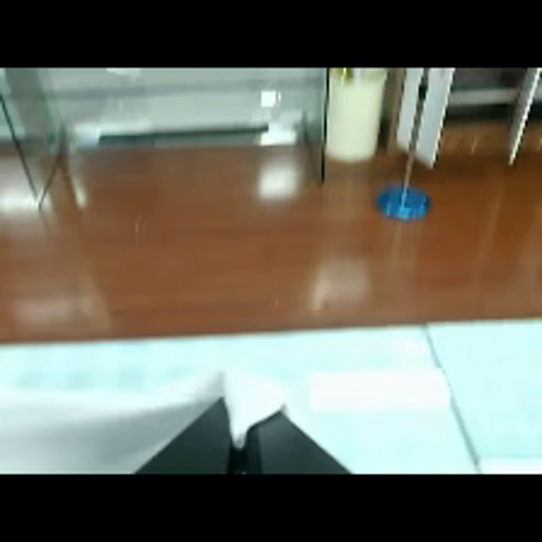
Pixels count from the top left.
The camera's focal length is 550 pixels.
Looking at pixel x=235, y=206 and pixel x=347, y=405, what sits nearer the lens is pixel x=347, y=405.
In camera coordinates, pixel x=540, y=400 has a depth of 0.80m.
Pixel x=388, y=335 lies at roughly 0.91m from the camera.
